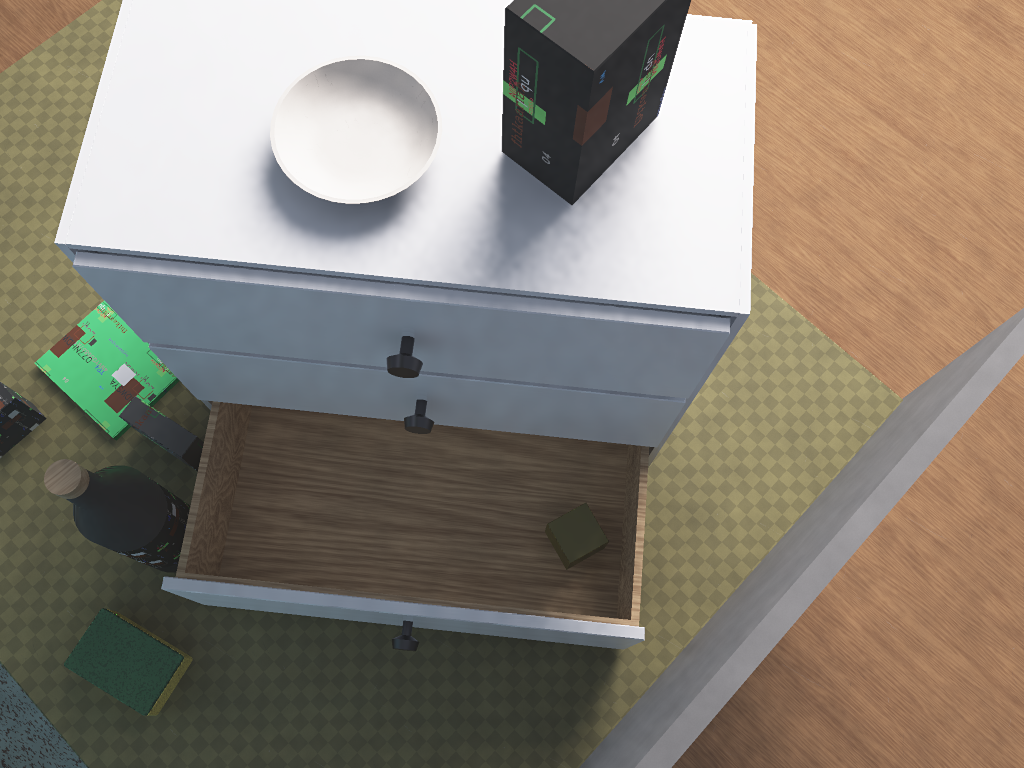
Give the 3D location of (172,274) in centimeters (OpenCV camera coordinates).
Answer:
(-23.5, -7.6, 66.6)

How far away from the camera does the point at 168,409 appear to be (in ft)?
3.69

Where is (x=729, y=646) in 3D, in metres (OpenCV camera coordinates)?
(0.181, 0.218, 0.802)

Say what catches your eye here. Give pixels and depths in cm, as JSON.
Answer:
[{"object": "box", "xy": [163, 432], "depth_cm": 104.0}]

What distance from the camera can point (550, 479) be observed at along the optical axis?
1.10 m

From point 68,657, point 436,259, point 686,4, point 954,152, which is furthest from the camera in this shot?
point 954,152

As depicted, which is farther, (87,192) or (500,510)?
(500,510)

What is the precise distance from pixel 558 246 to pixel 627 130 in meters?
0.09

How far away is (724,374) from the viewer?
3.786 ft

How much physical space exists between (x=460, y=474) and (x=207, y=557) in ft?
0.94

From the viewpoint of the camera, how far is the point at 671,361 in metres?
0.72

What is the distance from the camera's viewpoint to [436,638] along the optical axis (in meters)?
1.05

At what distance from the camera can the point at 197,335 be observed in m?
0.78

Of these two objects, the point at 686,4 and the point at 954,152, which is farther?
the point at 954,152

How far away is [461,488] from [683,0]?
641 mm

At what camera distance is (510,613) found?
0.91 meters

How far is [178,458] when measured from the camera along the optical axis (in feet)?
3.60

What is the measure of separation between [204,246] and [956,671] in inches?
60.39
